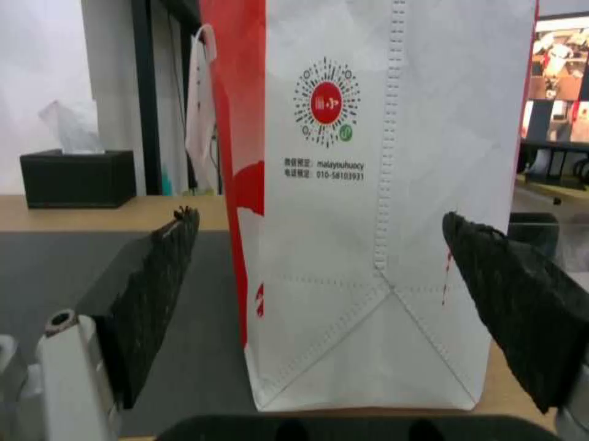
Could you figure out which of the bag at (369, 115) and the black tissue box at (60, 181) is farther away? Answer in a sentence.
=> In terms of distance to the camera, between the bag at (369, 115) and the black tissue box at (60, 181) the larger belongs to the black tissue box.
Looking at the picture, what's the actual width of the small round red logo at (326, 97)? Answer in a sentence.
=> From the image, the width of the small round red logo at (326, 97) is estimated at 22 millimetres.
